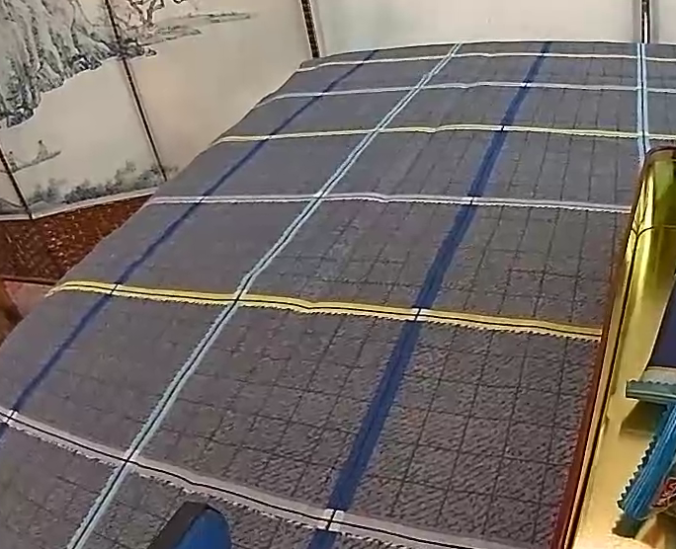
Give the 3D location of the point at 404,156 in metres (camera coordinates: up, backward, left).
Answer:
(0.085, -0.431, -0.046)

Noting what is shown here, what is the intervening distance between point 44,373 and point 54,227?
1.373m

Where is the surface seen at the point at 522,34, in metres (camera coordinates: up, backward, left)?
(0.345, -0.783, -0.242)

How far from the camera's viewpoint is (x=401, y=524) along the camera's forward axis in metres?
0.190

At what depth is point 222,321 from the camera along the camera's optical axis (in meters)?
0.315

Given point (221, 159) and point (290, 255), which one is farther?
point (221, 159)

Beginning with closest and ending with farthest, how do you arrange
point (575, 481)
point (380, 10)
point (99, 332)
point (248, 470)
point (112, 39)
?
point (575, 481), point (248, 470), point (99, 332), point (380, 10), point (112, 39)

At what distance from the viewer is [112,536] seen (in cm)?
21.6

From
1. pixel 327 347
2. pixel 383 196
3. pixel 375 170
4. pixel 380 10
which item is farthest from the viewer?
pixel 380 10

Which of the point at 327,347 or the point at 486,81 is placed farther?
the point at 486,81

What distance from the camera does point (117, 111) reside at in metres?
1.249

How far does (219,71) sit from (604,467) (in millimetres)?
1026

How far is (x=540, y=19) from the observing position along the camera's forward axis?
29.87 inches

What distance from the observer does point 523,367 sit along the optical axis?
235 millimetres

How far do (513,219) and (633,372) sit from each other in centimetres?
13.7

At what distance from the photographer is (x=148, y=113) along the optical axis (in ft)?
4.022

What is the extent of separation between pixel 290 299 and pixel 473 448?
0.138m

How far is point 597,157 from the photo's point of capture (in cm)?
37.1

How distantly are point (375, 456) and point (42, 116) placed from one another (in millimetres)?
1402

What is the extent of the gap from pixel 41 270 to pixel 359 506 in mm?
1738

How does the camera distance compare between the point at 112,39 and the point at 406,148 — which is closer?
the point at 406,148

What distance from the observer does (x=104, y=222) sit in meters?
1.464

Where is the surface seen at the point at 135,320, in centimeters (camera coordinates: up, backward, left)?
(-2.4, -34.0, 11.8)
